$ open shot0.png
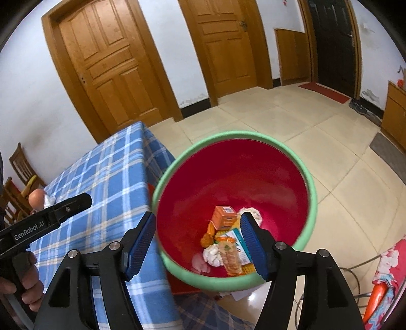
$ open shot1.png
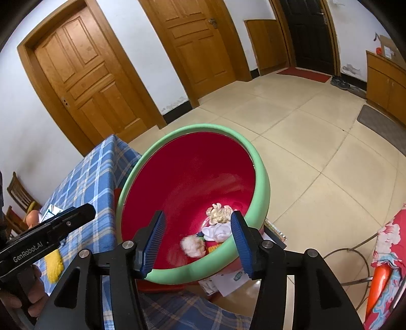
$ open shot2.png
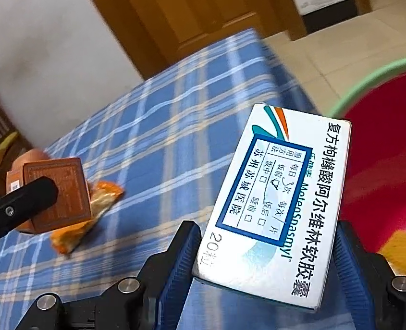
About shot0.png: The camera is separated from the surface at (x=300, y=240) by 0.121 metres.
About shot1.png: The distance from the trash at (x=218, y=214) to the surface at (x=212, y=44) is 2.053 metres.
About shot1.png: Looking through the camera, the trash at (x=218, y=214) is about 0.386 metres away.
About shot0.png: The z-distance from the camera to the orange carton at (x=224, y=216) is 0.361 metres.
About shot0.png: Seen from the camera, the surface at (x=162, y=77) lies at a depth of 1.272 metres.
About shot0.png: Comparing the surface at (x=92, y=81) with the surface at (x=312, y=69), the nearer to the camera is the surface at (x=92, y=81).
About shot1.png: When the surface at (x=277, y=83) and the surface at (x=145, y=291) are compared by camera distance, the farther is the surface at (x=277, y=83).
